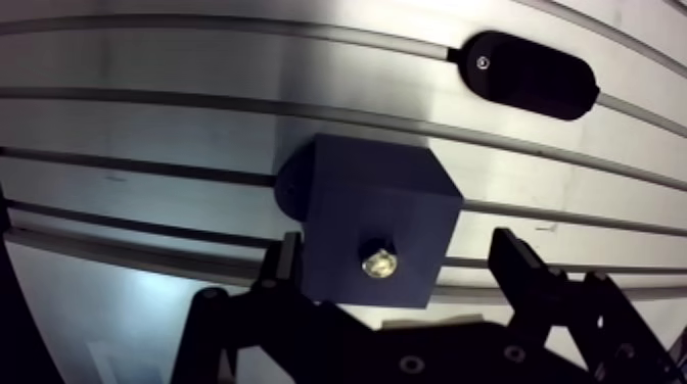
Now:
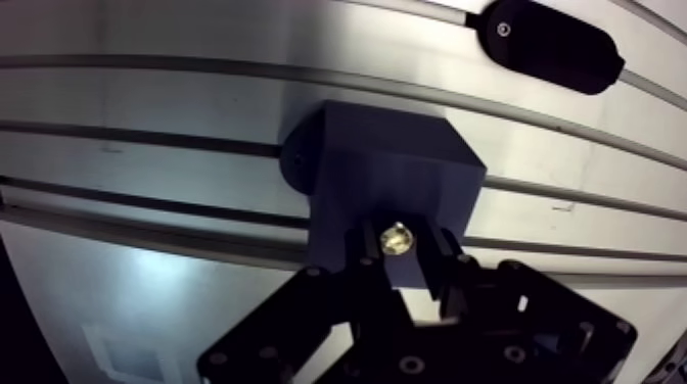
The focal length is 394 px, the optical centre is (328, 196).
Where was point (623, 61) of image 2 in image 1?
[598, 89]
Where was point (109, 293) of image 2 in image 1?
[114, 312]
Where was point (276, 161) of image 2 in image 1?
[271, 191]
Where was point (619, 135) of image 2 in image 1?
[599, 157]
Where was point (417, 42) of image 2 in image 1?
[401, 77]
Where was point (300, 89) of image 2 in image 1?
[291, 123]
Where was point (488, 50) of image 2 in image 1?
[468, 83]
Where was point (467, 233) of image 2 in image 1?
[450, 254]
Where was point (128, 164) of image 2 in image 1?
[131, 192]
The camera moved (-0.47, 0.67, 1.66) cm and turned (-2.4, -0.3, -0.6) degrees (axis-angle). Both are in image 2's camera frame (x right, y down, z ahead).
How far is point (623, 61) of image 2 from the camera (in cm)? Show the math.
Same point in image 1: (598, 89)
Lens distortion: too large to triangulate
Estimated depth ≈ 19.1 cm
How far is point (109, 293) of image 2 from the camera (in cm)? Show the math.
Same point in image 1: (114, 312)
Lens distortion: too large to triangulate
Estimated depth ≈ 28.3 cm
